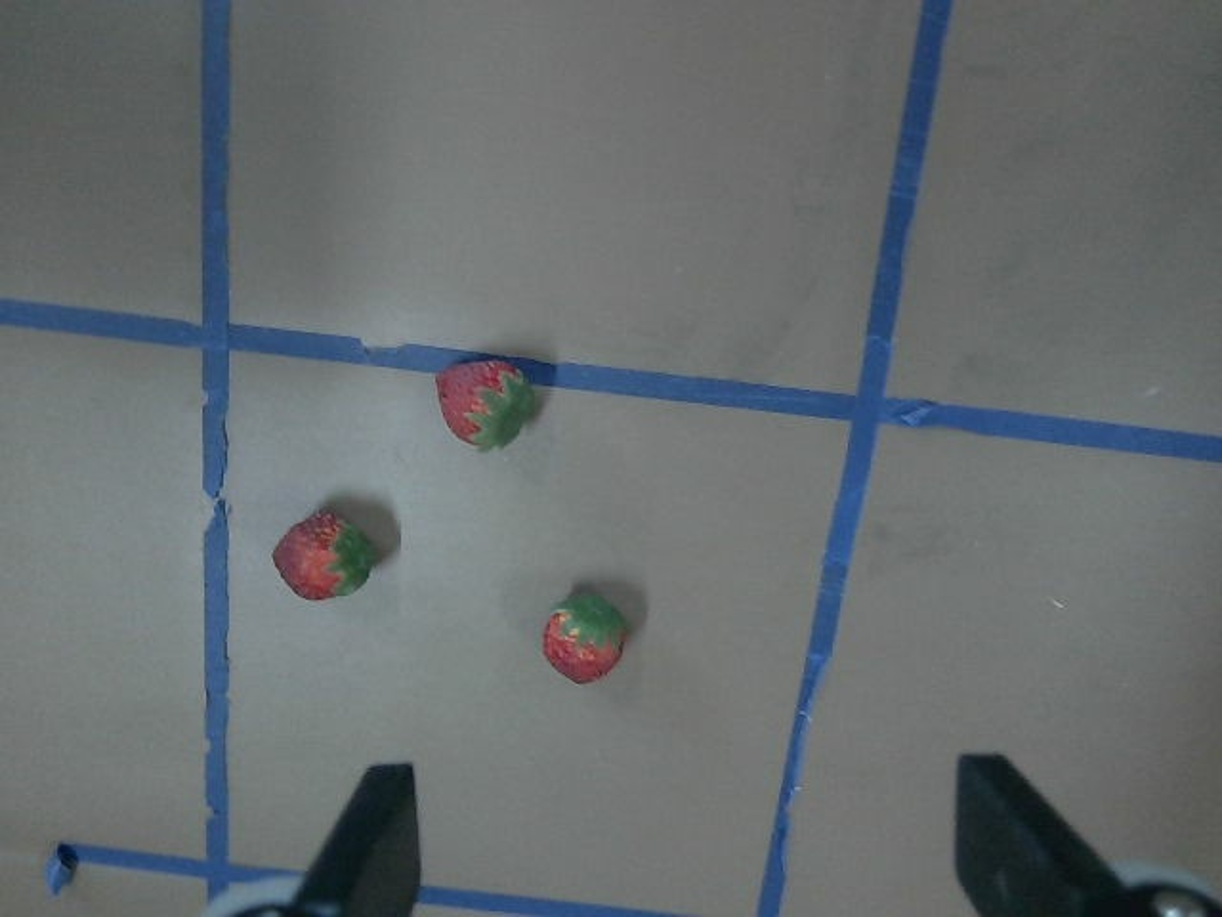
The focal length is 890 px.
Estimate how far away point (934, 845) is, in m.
0.376
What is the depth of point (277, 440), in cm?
33.7
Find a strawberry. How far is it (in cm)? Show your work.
Location: (325, 554)
Endpoints: (293, 526), (356, 589)
Apparent span = sqrt((356 - 293)^2 + (589 - 526)^2) = 89 px
Physical span ≈ 3.3 cm
Depth = focal length * physical span / apparent span = 890 * 3.3 / 89 = 33.0 cm
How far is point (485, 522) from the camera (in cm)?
34.3
